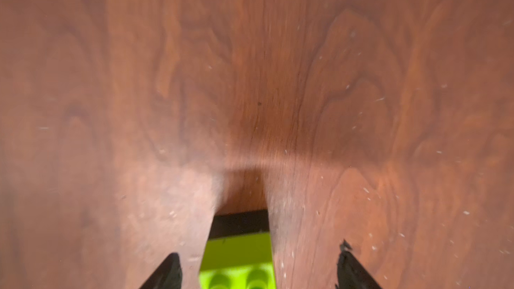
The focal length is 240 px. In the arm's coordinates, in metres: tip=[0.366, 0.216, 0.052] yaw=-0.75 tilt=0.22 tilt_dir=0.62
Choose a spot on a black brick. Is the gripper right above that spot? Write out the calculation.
Black brick: at (239, 224)
Going straight down, the gripper lands at: (266, 258)
Error right in the image ≈ -0.013 m
Error up in the image ≈ -0.001 m
Image right, in the arm's axes = (cos(yaw), sin(yaw)) = (cos(-0.75), sin(-0.75)) = (0.732, -0.682)
Image up, in the arm's axes = (-sin(yaw), cos(yaw)) = (0.682, 0.732)
Move = error right × image right + error up × image up = -0.013 × (0.732, -0.682) + (-0.001) × (0.682, 0.732) = (-0.010, 0.008) m
Target = tip + move = (0.366, 0.216) + (-0.010, 0.008) = (0.356, 0.224) m
Length of the move = √((-0.010)² + 0.008²) = 0.013 m
Lined up (within 0.02 m)? 0.013 < 0.02, so yes
